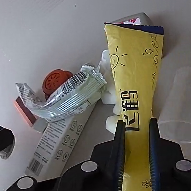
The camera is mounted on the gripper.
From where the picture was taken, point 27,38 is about 415 millimeters away.
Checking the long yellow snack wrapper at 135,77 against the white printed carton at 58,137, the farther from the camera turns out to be the white printed carton.
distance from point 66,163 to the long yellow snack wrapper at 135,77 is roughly 140 millimeters
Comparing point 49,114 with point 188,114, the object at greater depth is point 49,114.
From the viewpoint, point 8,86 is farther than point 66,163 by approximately 138 millimeters.
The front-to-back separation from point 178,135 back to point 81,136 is 65 millimeters.
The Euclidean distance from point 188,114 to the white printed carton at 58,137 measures 125 millimeters.
